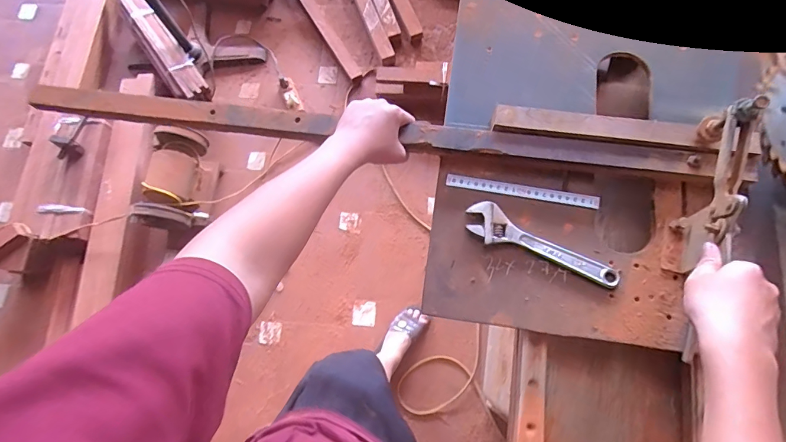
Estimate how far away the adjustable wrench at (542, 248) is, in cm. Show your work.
Edge pixels: (467, 208), (613, 289)
Actual size across the view ≈ 20.9 cm
Apparent size = √((613 - 467)² + (289 - 208)²) = 167 px
Focal length ≈ 410 px
Distance = focal length × actual size / apparent size = 410 × 20.9 / 167 = 51.3 cm
